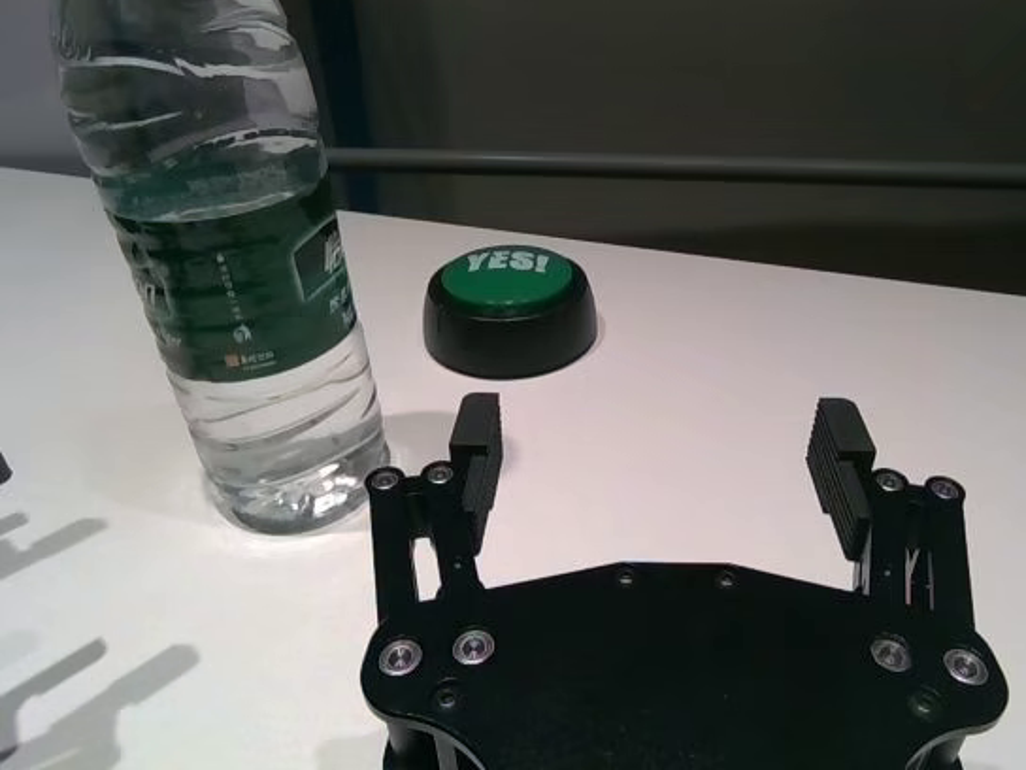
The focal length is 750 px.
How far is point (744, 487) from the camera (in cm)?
28.6
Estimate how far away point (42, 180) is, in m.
0.582
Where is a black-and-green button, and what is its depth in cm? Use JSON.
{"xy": [510, 312], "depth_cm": 34.0}
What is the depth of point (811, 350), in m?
0.368
